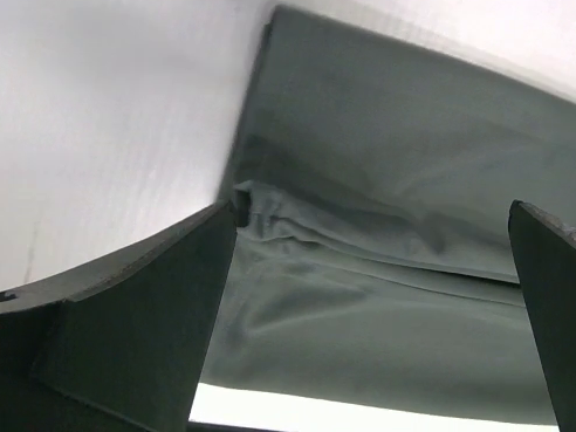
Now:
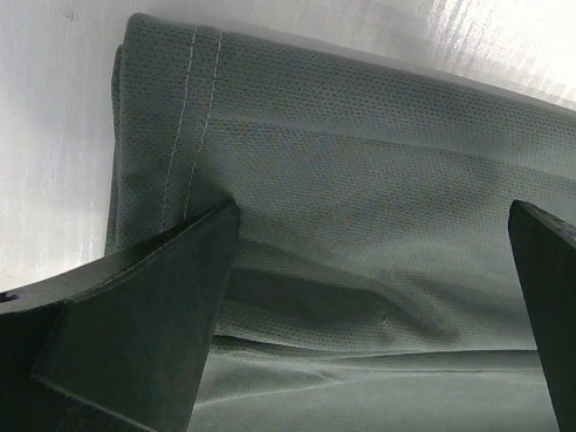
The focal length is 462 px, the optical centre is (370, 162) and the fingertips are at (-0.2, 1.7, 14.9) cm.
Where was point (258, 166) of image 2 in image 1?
[333, 112]
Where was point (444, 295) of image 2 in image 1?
[447, 226]
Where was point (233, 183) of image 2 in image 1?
[317, 123]
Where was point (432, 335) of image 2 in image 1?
[442, 254]
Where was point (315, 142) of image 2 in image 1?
[370, 95]
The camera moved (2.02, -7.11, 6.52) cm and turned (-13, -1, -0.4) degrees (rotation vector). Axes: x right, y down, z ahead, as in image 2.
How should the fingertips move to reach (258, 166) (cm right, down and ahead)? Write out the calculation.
In image 1: (333, 112)
Lens distortion: small
Without the rotation = (333, 112) rotated by (13, 1, 0.4) degrees = (340, 1)
Parallax in y = 1 - 166 = -165 px
Pixels from centre = 1 - 162 = -161 px
Depth = (focal length * move down - pixels from centre * move ahead) / parallax = (462 * (-7.11) - (-161) * 6.52) / (-165) = (-3284.82 - (-1049.72)) / (-165) = -2235.1 / (-165) = 13.5 cm
Right of the camera = (x - centre x) * depth / focal length = (258 - 370) * 13.5 / 462 = -3.3 cm
Down from the camera = (y - centre y) * depth / focal length = (166 - 162) * 13.5 / 462 = 0.1 cm
Offset = (right, down, depth) - fingertips = (-3.3, 0.1, 13.5) - (-0.2, 1.7, 14.9) = (-3.1, -1.6, -1.4) cm
Would the fingertips close on that exact spot? no
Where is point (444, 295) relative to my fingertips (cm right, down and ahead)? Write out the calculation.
In image 1: (447, 226)
Lens distortion: small
Without the rotation = (447, 226) rotated by (13, 1, 0.4) degrees = (455, 121)
Parallax in y = 121 - 295 = -174 px
Pixels from centre = 121 - 162 = -41 px
Depth = (focal length * move down - pixels from centre * move ahead) / parallax = (462 * (-7.11) - (-41) * 6.52) / (-174) = (-3284.82 - (-267.32)) / (-174) = -3017.5 / (-174) = 17.3 cm
Right of the camera = (x - centre x) * depth / focal length = (444 - 370) * 17.3 / 462 = 2.8 cm
Down from the camera = (y - centre y) * depth / focal length = (295 - 162) * 17.3 / 462 = 5.0 cm
Offset = (right, down, depth) - fingertips = (2.8, 5.0, 17.3) - (-0.2, 1.7, 14.9) = (3.0, 3.3, 2.4) cm
Would the fingertips close on that exact spot? no
